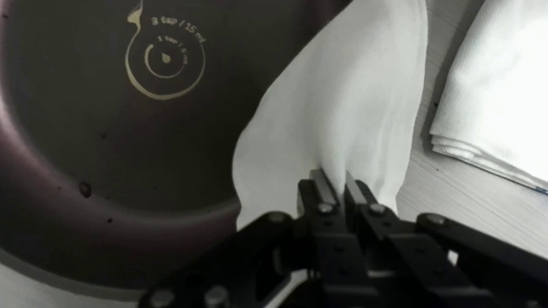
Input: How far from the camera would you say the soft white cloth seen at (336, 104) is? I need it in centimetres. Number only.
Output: 15.5
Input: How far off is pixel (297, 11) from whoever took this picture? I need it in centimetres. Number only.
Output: 26.2
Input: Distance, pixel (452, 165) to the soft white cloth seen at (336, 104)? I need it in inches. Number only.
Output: 7.0
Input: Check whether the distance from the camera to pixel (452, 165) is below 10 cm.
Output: No.
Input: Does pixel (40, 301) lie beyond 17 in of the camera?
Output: No.
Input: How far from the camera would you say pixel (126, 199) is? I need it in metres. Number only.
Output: 0.254
